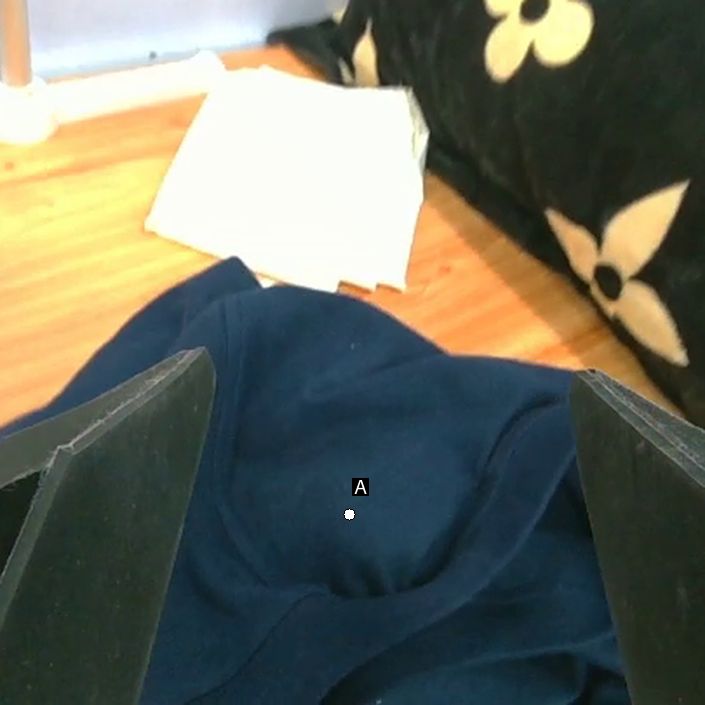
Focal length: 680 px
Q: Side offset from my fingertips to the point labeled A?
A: Left by 1.3 centimetres.
